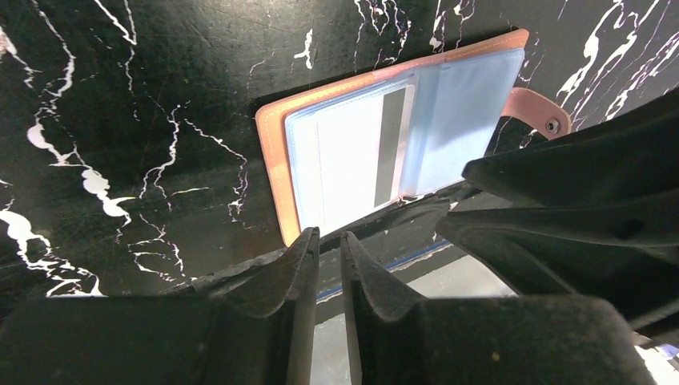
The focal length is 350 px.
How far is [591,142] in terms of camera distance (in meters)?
0.152

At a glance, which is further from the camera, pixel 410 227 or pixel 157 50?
pixel 410 227

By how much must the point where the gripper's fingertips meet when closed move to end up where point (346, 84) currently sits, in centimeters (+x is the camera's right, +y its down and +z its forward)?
(0.8, -6.9, 1.0)

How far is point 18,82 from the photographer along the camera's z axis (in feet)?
0.343

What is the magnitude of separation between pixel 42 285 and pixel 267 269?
0.136m

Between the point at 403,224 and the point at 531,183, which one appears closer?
the point at 531,183

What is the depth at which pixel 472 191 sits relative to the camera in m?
0.316

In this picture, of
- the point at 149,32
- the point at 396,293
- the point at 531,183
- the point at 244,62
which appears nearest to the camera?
the point at 396,293

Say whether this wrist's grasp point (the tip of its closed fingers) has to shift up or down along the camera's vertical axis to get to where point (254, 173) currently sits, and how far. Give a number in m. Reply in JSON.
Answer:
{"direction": "up", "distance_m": 0.029}

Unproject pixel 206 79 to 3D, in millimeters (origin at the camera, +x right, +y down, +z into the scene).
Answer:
(-48, -44, 131)

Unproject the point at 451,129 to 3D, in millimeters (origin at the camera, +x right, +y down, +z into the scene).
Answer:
(71, -40, 209)

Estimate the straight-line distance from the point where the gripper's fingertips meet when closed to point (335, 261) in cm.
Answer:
14.4

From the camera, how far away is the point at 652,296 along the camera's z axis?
0.122 metres

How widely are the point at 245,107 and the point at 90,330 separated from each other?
12.6 cm

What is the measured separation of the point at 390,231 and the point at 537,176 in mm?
140

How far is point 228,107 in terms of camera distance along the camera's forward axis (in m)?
0.143

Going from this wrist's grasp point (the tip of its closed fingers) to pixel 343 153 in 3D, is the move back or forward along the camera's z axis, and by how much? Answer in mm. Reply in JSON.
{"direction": "forward", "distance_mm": 36}

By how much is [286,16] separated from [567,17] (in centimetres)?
17.8

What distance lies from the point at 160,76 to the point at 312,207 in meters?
0.108

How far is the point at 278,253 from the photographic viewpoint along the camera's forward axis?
23.4cm

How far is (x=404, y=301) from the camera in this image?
73mm

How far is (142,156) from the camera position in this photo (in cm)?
14.0

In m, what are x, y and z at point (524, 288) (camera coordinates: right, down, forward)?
(0.091, 0.044, 0.162)

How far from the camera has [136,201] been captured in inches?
6.05

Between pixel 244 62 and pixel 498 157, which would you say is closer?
pixel 244 62

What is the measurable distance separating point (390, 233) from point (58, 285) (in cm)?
22.5

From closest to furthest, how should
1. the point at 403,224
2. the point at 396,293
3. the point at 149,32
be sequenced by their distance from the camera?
the point at 396,293
the point at 149,32
the point at 403,224
